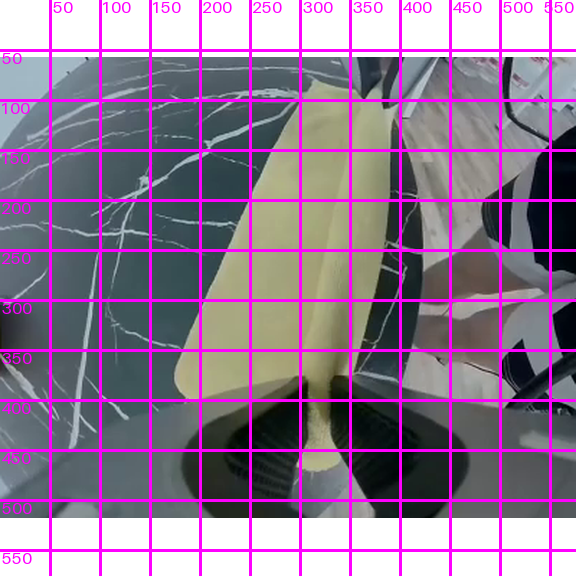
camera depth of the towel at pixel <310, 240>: 13.7 centimeters
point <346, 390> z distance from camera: 9.2 centimeters
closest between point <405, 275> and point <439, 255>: point <405, 275>
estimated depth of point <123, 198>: 15.0 centimeters
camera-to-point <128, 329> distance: 13.4 centimeters
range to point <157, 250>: 14.1 centimeters
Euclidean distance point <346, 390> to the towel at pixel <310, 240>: 9.0 centimeters
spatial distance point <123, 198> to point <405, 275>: 22.2 centimeters
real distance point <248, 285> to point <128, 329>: 9.0 centimeters
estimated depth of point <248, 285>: 13.3 centimeters
